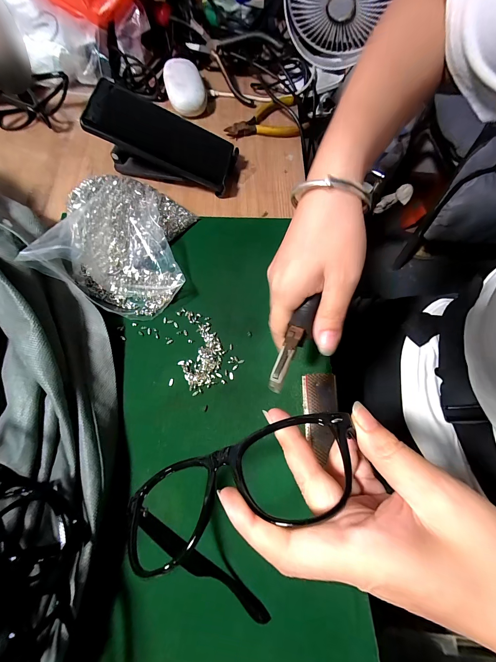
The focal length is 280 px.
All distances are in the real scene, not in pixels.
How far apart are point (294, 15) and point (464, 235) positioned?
949mm

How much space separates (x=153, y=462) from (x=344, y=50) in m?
0.65

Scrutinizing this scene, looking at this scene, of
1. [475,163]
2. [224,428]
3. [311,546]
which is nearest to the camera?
[311,546]

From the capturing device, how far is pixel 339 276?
0.580 ft

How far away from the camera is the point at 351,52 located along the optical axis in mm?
438

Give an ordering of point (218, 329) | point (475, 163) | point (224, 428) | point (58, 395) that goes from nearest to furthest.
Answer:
1. point (58, 395)
2. point (224, 428)
3. point (218, 329)
4. point (475, 163)

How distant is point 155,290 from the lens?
0.30m

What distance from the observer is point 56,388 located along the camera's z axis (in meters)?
0.23

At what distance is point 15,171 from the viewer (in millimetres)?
358

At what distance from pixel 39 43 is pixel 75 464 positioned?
538 mm

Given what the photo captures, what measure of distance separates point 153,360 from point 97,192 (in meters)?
0.20

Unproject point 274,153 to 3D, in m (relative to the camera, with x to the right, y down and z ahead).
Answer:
(0.038, -0.254, 0.396)

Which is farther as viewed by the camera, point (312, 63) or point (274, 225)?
point (312, 63)

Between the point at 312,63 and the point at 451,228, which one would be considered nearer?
the point at 312,63

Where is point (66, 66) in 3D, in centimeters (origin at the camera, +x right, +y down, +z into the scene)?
(-25.6, -37.2, 38.8)

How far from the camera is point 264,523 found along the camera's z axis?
0.413 feet

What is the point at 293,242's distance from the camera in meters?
0.18

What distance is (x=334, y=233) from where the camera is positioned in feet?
0.56

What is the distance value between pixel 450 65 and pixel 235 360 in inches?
11.49

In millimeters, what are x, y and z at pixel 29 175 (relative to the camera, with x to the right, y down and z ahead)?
(-283, -201, 356)

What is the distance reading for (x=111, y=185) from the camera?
315 millimetres

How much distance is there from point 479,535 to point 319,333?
0.400ft
